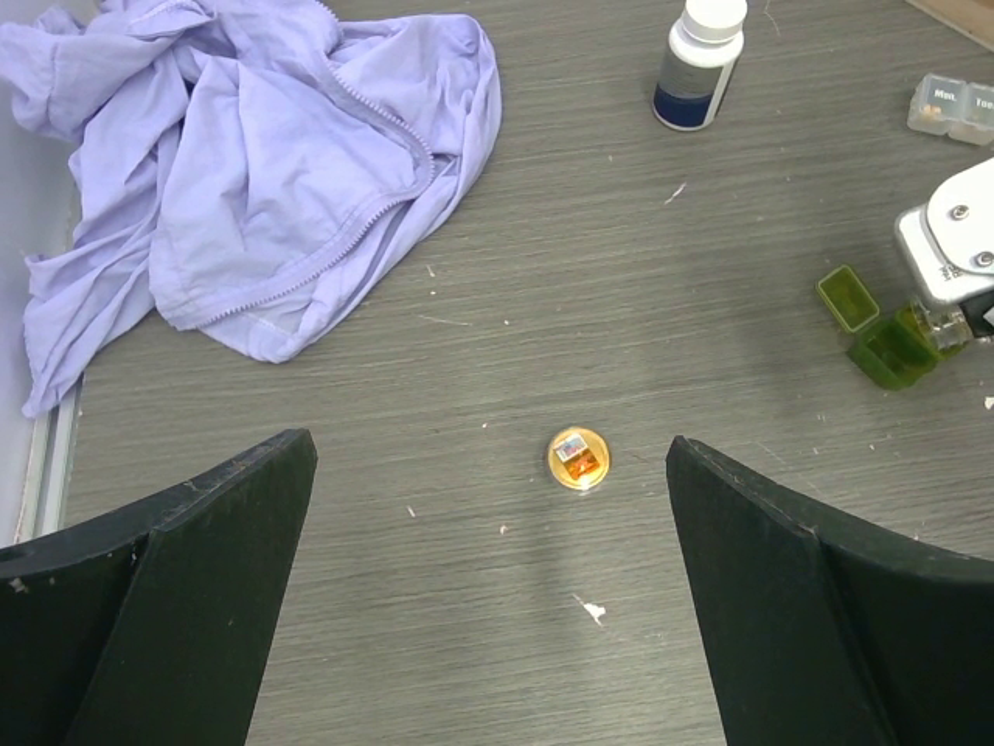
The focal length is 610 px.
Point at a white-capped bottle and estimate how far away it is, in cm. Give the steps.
Location: (705, 45)
Endpoints: (665, 54), (732, 70)
Apparent size = √((732 − 665)² + (70 − 54)²) = 69 px
Actual size ≈ 4.6 cm
Distance = focal length × actual size / apparent size = 610 × 4.6 / 69 = 40.7 cm
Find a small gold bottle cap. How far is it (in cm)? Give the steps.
Location: (578, 451)
Endpoints: (547, 459), (609, 459)
Apparent size = 609 − 547 = 62 px
Actual size ≈ 3.7 cm
Distance = focal length × actual size / apparent size = 610 × 3.7 / 62 = 36.4 cm
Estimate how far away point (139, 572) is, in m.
0.076
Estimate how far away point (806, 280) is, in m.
0.409
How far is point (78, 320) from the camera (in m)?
0.395
